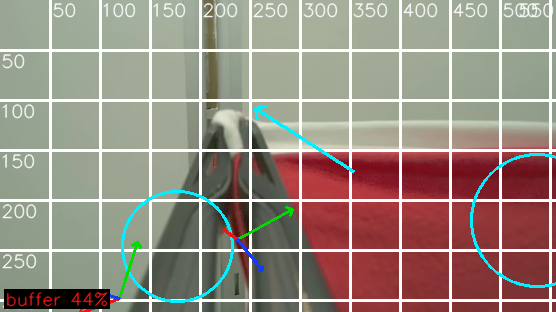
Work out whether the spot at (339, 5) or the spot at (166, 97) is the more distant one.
spot at (339, 5)
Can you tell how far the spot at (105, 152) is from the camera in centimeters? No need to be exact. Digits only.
47
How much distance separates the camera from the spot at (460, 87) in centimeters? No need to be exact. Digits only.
74
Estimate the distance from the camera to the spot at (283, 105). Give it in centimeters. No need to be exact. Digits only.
57
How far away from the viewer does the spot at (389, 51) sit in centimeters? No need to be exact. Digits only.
65
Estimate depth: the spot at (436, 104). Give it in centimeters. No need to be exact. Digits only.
71
